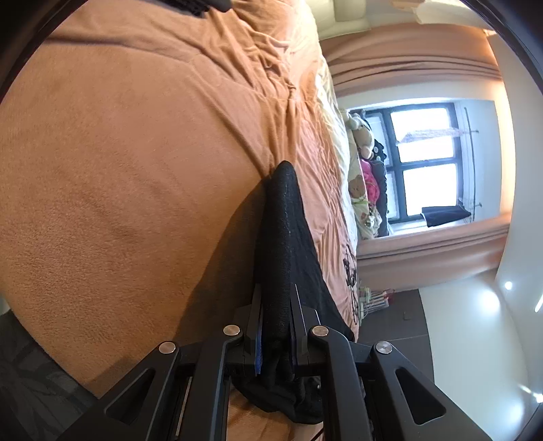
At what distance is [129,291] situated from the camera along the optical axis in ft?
0.30

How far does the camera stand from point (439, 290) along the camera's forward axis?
172.4cm

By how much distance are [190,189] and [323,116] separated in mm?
861

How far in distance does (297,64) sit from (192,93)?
56.2 centimetres

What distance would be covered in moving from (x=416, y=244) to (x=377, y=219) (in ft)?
1.40

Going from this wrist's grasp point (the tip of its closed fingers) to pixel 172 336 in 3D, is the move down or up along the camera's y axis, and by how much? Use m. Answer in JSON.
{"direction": "down", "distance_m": 0.031}

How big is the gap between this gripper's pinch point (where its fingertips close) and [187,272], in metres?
0.06

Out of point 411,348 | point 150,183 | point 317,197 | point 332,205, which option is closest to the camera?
point 150,183

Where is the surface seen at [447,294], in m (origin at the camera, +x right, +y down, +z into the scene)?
(1.865, 0.656, 1.644)

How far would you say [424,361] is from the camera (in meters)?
1.25

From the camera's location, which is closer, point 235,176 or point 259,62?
point 235,176

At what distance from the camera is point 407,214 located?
88.71 inches

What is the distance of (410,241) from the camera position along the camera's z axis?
4.934ft

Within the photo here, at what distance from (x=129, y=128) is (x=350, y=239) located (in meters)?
1.10

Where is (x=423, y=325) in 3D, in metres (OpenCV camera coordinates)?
(1.455, 0.899, 1.535)

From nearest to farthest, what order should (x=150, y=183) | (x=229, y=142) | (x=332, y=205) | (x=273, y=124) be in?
1. (x=150, y=183)
2. (x=229, y=142)
3. (x=273, y=124)
4. (x=332, y=205)

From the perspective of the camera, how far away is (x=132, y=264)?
0.10 meters

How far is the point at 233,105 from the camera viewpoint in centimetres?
23.4

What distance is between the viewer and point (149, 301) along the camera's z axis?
0.10 metres

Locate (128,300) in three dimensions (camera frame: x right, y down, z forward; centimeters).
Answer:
(-8.0, 3.7, 9.1)

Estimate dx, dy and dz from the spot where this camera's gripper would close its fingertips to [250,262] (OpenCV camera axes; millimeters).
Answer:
(-24, -5, 86)

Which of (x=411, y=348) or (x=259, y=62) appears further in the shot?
(x=411, y=348)

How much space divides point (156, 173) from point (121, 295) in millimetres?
83

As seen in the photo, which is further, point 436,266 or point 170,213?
point 436,266

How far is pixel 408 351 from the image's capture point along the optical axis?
141.5 cm

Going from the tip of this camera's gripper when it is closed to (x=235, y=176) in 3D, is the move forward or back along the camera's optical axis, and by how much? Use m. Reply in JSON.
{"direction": "forward", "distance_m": 0.089}

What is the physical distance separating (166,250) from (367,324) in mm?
2222
